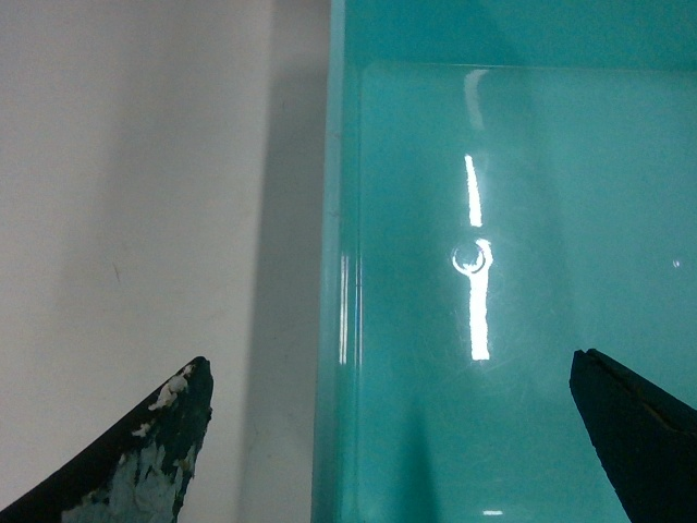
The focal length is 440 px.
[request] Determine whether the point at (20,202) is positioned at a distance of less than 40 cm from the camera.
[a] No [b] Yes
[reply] b
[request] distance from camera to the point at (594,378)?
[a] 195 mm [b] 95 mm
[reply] b
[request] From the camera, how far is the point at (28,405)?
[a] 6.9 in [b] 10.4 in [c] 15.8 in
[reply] a
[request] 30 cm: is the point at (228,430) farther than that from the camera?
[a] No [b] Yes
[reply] a
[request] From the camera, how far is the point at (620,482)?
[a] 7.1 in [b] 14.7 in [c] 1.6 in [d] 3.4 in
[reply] d
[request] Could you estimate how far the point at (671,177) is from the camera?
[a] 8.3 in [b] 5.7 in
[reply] a
